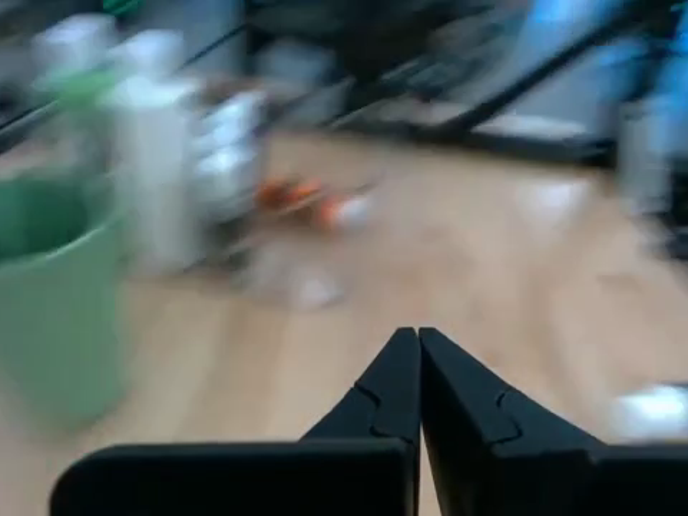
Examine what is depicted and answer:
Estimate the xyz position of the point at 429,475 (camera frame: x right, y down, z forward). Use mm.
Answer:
(49, 126, 264)

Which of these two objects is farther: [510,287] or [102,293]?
[510,287]

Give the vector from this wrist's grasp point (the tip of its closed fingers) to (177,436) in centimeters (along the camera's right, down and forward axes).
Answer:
(-11.3, 8.3, 16.3)

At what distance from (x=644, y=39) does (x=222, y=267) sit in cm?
56.6

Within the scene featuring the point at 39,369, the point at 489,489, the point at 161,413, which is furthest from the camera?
the point at 161,413

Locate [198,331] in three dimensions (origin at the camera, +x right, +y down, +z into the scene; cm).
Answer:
(-10.4, 5.3, 33.9)

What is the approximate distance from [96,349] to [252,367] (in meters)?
0.10

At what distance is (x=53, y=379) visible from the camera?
0.776 ft

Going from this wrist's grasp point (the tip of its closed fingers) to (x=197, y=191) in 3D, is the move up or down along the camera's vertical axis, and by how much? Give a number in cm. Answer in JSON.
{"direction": "up", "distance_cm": 6.7}

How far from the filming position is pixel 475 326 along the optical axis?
36.6 cm

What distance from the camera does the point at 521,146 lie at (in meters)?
0.66

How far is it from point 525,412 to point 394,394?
0.76 inches

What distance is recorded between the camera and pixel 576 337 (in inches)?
14.38

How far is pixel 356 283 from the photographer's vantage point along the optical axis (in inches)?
15.68

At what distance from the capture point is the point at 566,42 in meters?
0.57

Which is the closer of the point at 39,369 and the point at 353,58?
the point at 39,369

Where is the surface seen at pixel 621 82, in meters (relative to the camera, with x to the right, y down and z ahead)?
(0.362, -0.229, 0.585)

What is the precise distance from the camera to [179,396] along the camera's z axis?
294 mm

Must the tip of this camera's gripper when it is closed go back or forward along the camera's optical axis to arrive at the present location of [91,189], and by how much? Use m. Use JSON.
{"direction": "forward", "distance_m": 0.134}

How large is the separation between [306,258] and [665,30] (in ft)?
1.67

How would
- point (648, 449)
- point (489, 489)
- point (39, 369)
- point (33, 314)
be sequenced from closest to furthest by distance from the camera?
point (648, 449) < point (489, 489) < point (33, 314) < point (39, 369)

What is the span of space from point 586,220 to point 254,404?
0.44m

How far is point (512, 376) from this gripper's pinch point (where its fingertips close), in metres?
0.25

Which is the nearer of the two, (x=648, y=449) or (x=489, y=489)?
(x=648, y=449)

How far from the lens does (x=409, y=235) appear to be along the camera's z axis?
46.5 cm

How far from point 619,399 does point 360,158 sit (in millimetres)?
409

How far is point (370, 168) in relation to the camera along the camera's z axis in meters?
0.59
